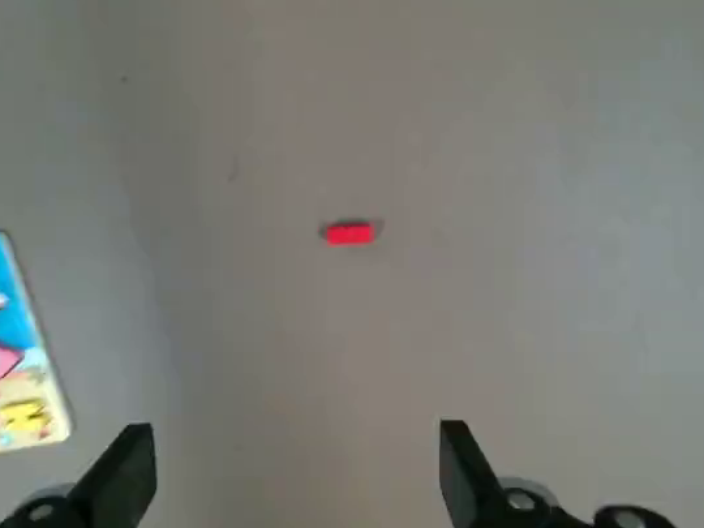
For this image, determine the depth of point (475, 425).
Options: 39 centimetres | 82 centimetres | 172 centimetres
39 centimetres
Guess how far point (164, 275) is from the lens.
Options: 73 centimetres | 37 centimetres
37 centimetres
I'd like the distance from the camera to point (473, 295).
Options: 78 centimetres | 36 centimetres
36 centimetres
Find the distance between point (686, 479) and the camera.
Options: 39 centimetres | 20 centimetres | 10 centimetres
39 centimetres
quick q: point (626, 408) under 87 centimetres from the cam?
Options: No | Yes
Yes
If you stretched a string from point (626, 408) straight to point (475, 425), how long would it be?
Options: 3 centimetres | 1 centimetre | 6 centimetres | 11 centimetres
11 centimetres
